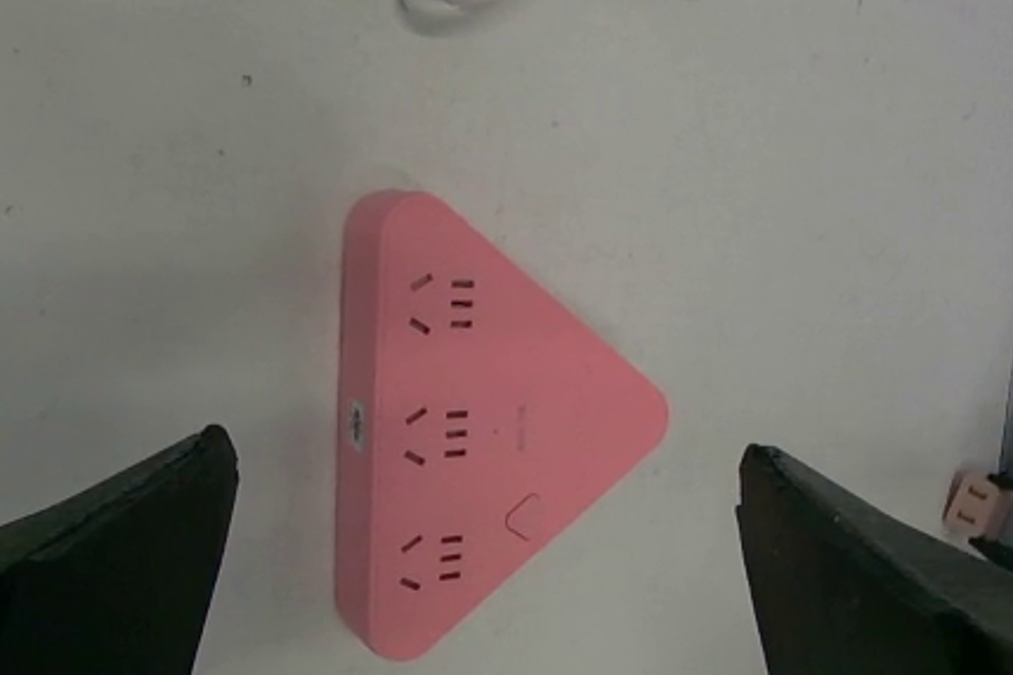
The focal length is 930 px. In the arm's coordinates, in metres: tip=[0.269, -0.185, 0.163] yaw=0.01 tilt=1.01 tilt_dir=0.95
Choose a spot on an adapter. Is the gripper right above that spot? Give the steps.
Adapter: pixel (494, 416)
Spot straight below the gripper: (136, 358)
Error right in the image: about 0.101 m
Error up in the image: about -0.023 m
Image right, in the arm's axes = (cos(yaw), sin(yaw)) = (cos(0.01), sin(0.01)) = (1.000, 0.010)
Image up, in the arm's axes = (-sin(yaw), cos(yaw)) = (-0.010, 1.000)
Move = error right * image right + error up * image up = 0.101 * (1.000, 0.010) + (-0.023) * (-0.010, 1.000) = (0.101, -0.022) m
Goal = tip + move = (0.269, -0.185) + (0.101, -0.022) = (0.370, -0.207) m
Length of the move = sqrt(0.101^2 + (-0.022)^2) = 0.103 m
Lined up (within 0.02 m)? 0.103 >= 0.02, so no
